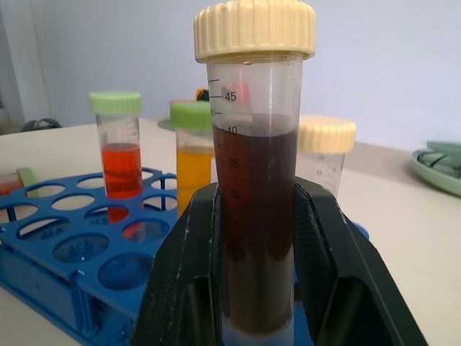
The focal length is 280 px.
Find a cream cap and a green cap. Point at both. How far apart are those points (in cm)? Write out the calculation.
Cream cap: pixel (234, 27), depth ≈ 6.5 cm
Green cap: pixel (111, 102), depth ≈ 18.3 cm
Gap in the image plane ≈ 7.8 cm
Depth gap = 18.3 − 6.5 = 11.8 cm
Straight-line distance = √(gap in the image plane² + depth gap²) = √(7.8² + 11.8²) = 14.1 cm
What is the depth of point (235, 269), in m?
0.088
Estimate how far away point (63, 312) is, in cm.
14.6
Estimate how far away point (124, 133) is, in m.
0.195
